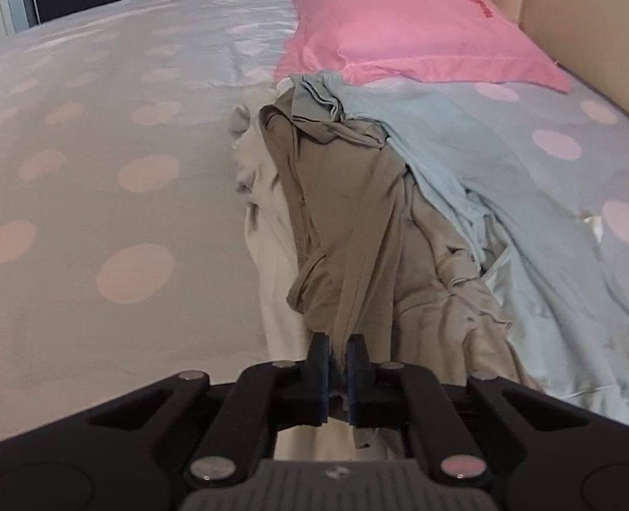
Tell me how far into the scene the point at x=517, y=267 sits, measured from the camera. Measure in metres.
0.30 m

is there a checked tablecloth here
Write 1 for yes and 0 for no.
0

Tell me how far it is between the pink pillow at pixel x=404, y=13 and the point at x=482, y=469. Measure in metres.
0.67 m

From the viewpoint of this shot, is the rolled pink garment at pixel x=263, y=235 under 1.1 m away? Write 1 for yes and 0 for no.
Not found

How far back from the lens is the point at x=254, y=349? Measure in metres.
0.29 m

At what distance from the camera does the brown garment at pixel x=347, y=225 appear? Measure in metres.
0.27 m

